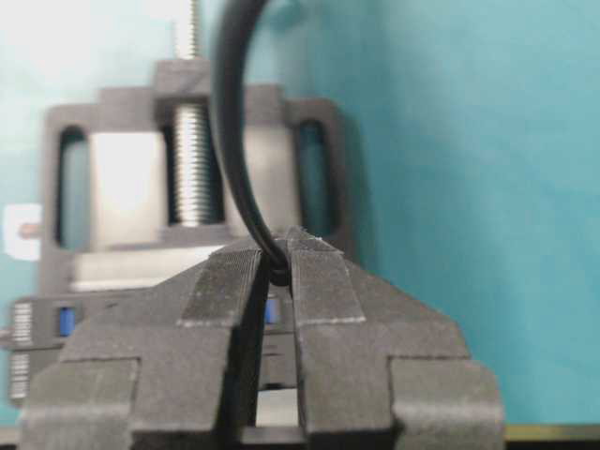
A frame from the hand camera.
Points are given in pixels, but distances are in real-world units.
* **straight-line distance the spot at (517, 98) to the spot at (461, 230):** 9.4 centimetres
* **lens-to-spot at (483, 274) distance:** 33.5 centimetres
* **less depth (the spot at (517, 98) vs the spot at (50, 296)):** the spot at (50, 296)
